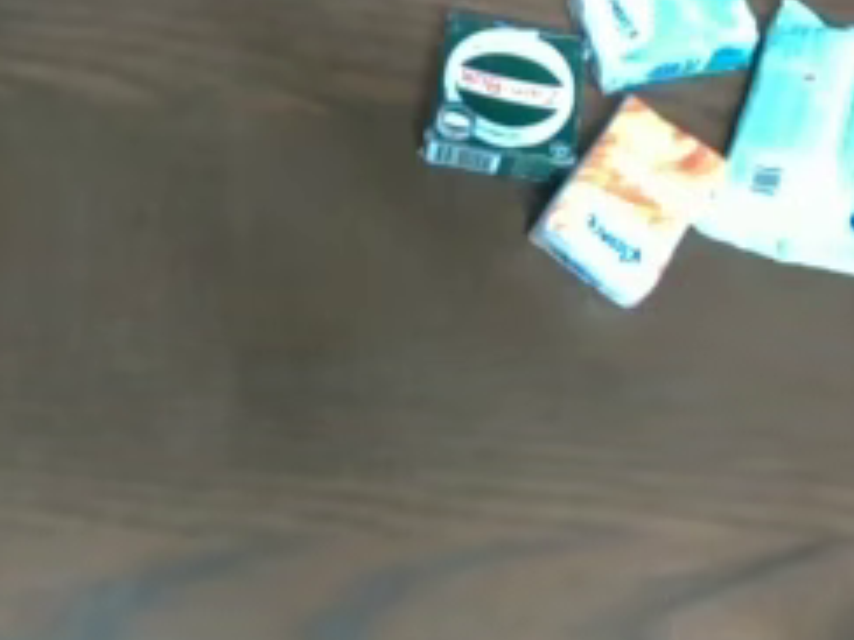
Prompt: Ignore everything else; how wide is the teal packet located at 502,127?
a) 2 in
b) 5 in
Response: a

